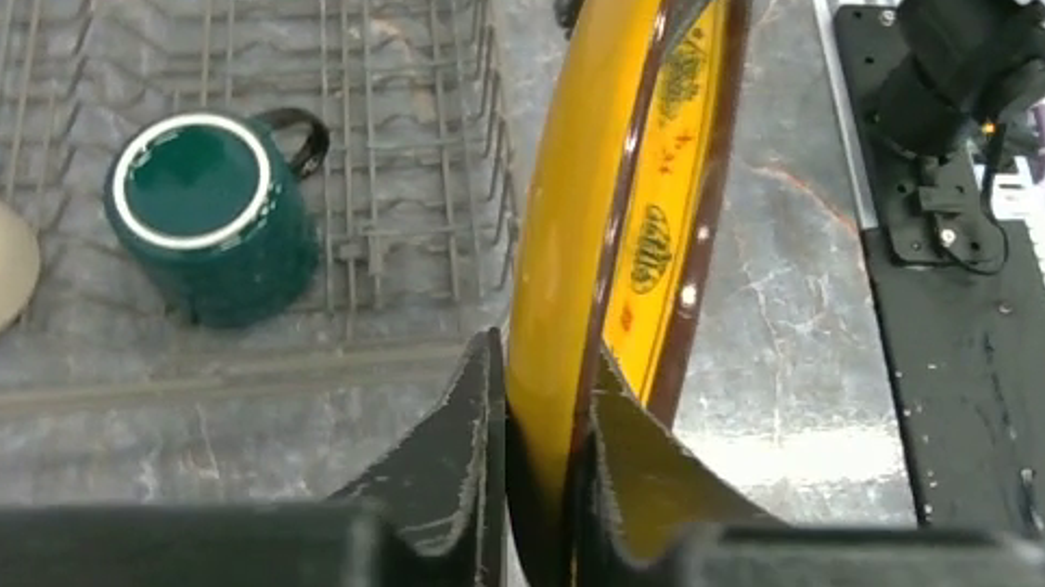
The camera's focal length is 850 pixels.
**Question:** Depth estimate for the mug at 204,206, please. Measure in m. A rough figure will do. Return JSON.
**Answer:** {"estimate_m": 0.38}

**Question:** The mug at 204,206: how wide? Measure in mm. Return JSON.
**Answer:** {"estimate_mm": 91}

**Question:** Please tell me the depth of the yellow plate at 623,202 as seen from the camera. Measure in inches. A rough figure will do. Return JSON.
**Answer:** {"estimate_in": 4}

